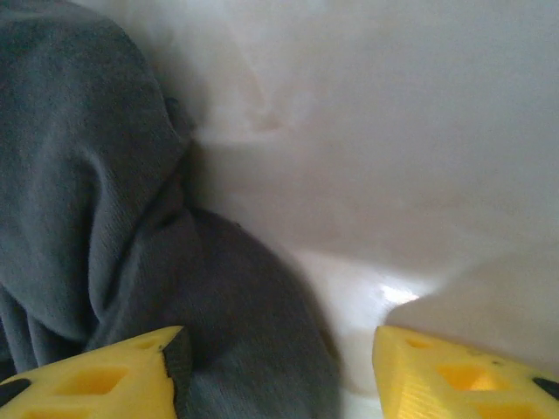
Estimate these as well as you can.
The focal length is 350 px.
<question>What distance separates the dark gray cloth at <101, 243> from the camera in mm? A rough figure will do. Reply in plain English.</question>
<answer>It's 91 mm away.</answer>
